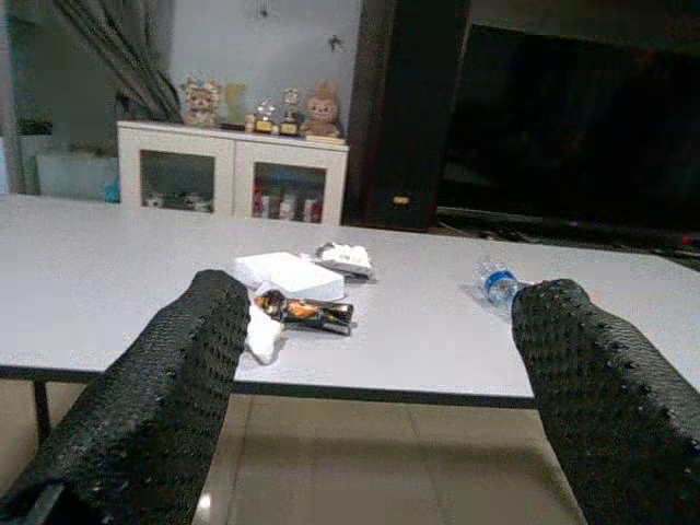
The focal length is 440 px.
the point at column 278, row 129 behind the point at column 487, row 300 (depth) ... 36.8 inches.
the point at column 311, row 382 depth ... 17.4 inches.
farther target (the point at column 588, row 411, the point at column 343, row 364) ... The point at column 343, row 364.
the point at column 142, row 195 depth from viewpoint ... 56.9 inches.
measured distance the point at column 234, row 333 to the point at column 588, row 411 ... 2.7 inches.
viewer distance to the point at column 234, row 333 ... 3.6 inches.
